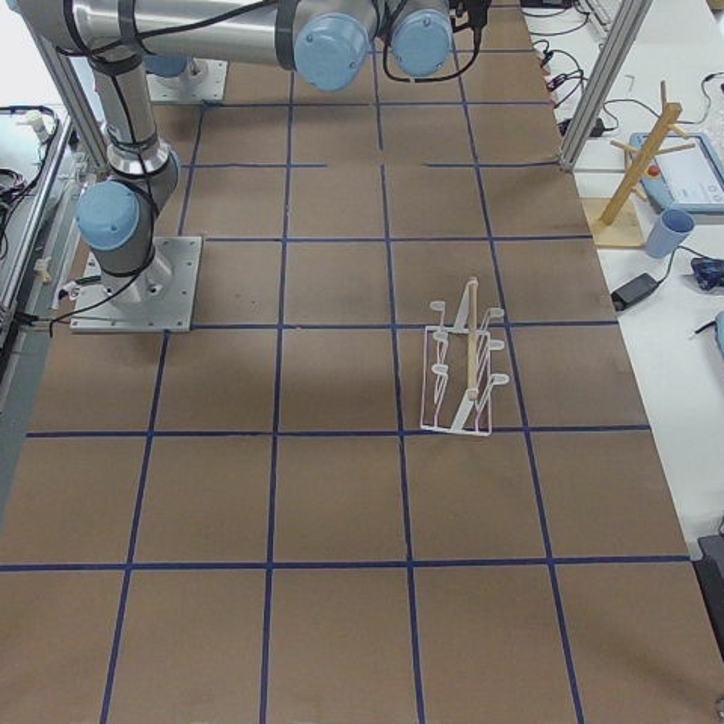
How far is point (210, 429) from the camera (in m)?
1.068
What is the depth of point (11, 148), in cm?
242.0
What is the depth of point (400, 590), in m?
0.924
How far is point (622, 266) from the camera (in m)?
1.351
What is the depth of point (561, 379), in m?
1.115
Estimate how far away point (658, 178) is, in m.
1.444
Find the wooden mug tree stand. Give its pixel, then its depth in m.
(619, 217), 1.399 m
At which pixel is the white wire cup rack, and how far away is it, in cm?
(457, 365), 112.4 cm
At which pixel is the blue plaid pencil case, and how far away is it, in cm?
(711, 273), 130.3 cm
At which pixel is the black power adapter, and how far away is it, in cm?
(644, 284), 130.3 cm
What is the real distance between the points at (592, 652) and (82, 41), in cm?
113.4
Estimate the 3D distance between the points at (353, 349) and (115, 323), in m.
0.505
